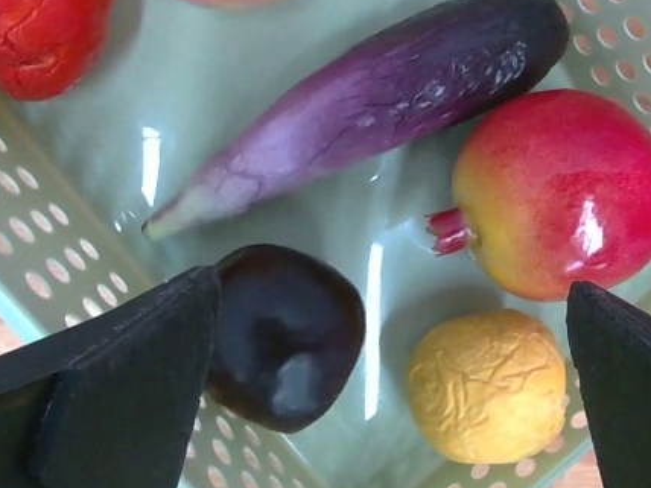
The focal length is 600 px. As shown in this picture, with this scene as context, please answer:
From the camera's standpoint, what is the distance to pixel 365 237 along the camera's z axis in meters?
0.24

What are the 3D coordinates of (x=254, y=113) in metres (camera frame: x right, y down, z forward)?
(-0.027, -0.050, 0.229)

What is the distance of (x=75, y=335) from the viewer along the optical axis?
0.10m

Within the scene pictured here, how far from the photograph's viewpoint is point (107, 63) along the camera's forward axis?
0.22 meters

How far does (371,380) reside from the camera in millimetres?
252

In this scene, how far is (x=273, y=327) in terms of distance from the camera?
0.18 m

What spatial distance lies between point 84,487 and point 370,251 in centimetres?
16.2

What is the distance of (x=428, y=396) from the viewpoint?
0.710 ft

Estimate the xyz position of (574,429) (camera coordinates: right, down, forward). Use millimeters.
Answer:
(99, 74, 229)

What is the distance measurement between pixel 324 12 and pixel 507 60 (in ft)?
0.24

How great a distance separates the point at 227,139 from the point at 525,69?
113 millimetres

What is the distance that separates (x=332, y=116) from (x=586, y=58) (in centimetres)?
10.6

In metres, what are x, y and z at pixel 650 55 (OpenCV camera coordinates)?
(0.112, -0.065, 0.191)

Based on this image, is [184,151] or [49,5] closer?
[49,5]

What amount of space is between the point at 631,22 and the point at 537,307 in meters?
0.12

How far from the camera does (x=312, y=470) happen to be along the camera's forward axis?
25.6cm

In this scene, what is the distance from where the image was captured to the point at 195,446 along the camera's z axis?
7.25 inches

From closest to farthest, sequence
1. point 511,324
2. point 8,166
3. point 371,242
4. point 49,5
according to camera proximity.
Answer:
point 49,5 → point 8,166 → point 511,324 → point 371,242

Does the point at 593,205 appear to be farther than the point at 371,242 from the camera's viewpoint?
No

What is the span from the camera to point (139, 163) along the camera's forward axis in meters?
0.23

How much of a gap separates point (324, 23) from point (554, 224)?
117 mm

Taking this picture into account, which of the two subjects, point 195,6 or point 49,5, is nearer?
point 49,5

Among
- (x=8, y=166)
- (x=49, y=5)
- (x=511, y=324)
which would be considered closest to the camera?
(x=49, y=5)
